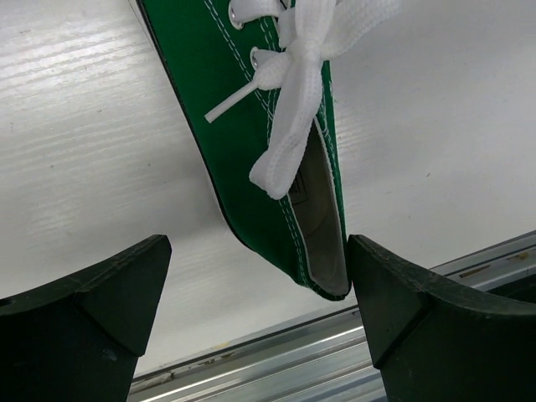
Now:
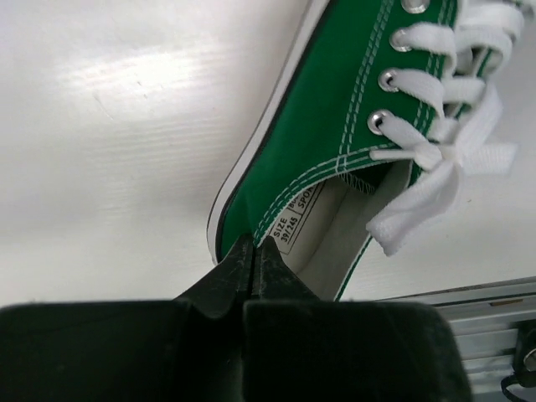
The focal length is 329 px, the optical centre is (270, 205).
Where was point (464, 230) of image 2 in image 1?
[430, 208]
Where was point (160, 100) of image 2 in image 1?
[19, 107]
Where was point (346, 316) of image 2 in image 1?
on the gripper
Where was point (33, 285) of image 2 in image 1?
out of view
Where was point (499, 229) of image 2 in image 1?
[466, 200]
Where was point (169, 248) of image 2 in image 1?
hidden
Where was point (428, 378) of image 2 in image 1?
on the gripper
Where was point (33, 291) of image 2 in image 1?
out of view
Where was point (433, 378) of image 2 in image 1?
on the gripper
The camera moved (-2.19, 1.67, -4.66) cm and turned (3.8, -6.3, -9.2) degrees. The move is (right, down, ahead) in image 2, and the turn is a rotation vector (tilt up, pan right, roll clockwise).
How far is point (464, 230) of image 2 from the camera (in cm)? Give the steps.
Match in image 1: (430, 208)
Lens distortion: small
With the camera's turn undone = (430, 208) rotated by (-3.8, 6.3, 9.2) degrees = (474, 261)
Shift in y = 261 − 230 = 31 px
Pixels from centre = 261 − 205 = 56 px
Depth = (focal length × move down − pixels from centre × move ahead) ÷ shift = (329 × 1.67 − 56 × (-4.66)) ÷ 31 = (549.43 − (-260.96)) ÷ 31 = 810.39 ÷ 31 = 26.1 cm
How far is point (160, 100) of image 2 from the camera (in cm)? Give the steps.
Match in image 1: (19, 107)
Lens distortion: small
With the camera's turn undone = (19, 107) rotated by (-3.8, 6.3, 9.2) degrees = (91, 104)
Shift in x = 91 − 160 = -69 px
Pixels from centre = 91 − 270 = -179 px
Depth = (focal length × move right − pixels from centre × move ahead) ÷ shift = (329 × (-2.19) − (-179) × (-4.66)) ÷ (-69) = (-720.51 − 834.14) ÷ (-69) = -1554.65 ÷ (-69) = 22.5 cm
